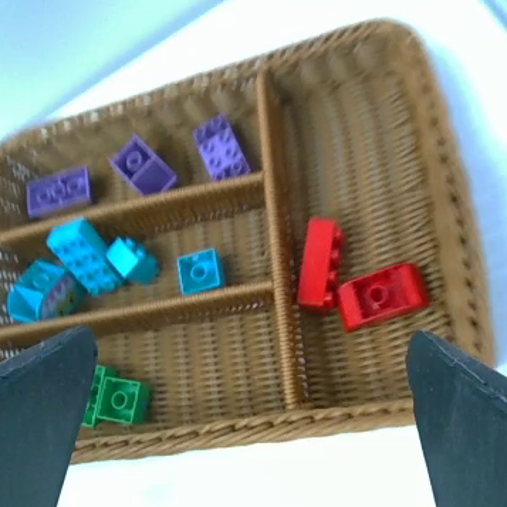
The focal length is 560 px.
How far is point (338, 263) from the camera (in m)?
0.41
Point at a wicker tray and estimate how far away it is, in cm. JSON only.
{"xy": [337, 114], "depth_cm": 46.3}
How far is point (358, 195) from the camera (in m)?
0.44
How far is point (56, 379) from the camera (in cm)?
12.5
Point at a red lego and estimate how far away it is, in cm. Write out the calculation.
Position in the image: (391, 291)
Edge pixels: (339, 309), (423, 281)
Apparent span = √((423 - 339)² + (309 - 281)²) = 89 px
Actual span ≈ 6.1 cm
Depth = focal length × actual span / apparent span = 560 × 6.1 / 89 = 38.4 cm
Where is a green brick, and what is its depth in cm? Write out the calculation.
Position in the image: (122, 404)
Edge pixels: (98, 396), (148, 405)
Apparent span = √((148 - 98)² + (405 - 396)²) = 51 px
Actual span ≈ 4.0 cm
Depth = focal length × actual span / apparent span = 560 × 4.0 / 51 = 43.9 cm
